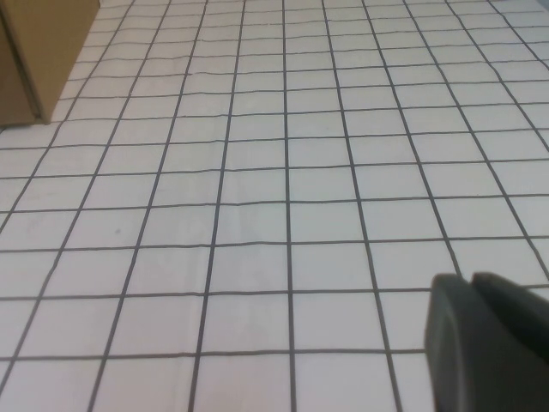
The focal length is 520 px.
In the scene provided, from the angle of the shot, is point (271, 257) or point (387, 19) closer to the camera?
point (271, 257)

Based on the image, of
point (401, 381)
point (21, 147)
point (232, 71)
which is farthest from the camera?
point (232, 71)

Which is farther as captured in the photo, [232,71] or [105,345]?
[232,71]

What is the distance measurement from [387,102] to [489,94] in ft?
0.30

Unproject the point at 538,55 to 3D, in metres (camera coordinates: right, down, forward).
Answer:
(0.268, -0.155, 0.517)

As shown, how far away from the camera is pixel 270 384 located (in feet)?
0.85

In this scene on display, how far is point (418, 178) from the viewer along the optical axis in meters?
0.38

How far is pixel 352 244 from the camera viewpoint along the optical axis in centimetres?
32.9

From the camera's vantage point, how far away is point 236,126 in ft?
1.45

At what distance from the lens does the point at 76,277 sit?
0.32 meters

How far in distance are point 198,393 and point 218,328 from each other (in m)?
0.04

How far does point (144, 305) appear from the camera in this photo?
0.983 feet

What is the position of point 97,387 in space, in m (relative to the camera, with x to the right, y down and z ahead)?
(-0.085, 0.088, 0.262)

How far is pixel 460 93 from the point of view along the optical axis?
46.7 centimetres

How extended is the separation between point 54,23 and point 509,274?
0.45 meters

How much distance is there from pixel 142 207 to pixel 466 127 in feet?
0.87

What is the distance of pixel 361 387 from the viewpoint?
0.26 meters

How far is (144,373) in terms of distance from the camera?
26.6 centimetres

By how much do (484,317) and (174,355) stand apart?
0.698 feet

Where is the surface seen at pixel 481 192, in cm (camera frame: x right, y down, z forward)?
(14.9, -1.3, 36.3)

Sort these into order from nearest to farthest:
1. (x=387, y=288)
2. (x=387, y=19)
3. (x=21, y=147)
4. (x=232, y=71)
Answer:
(x=387, y=288)
(x=21, y=147)
(x=232, y=71)
(x=387, y=19)

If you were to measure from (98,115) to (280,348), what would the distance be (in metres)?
0.29

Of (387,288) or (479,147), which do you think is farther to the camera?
(479,147)
